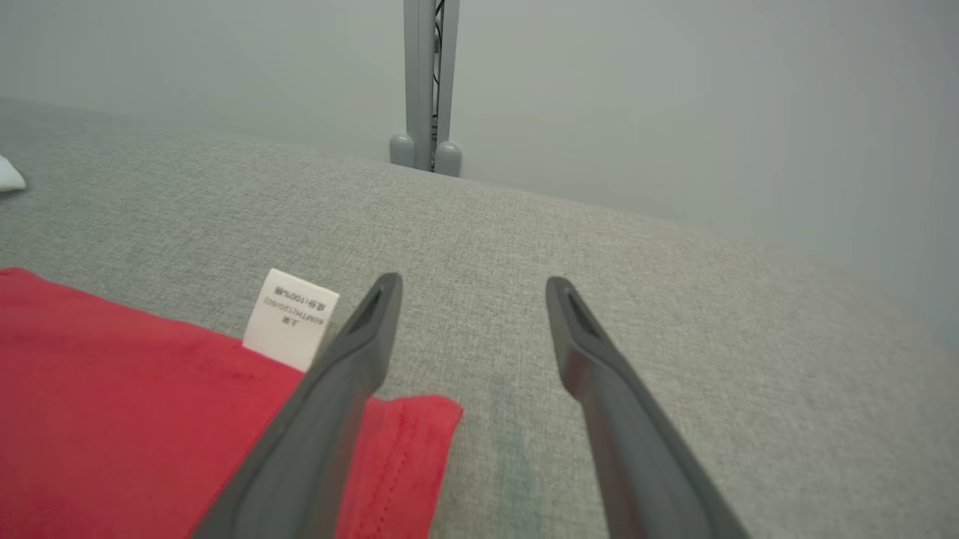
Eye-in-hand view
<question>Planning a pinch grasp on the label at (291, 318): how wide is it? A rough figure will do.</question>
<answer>roughly 27 millimeters</answer>
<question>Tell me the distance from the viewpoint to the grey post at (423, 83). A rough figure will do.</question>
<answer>roughly 499 millimeters</answer>
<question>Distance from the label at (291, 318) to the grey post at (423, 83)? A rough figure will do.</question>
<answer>roughly 456 millimeters</answer>
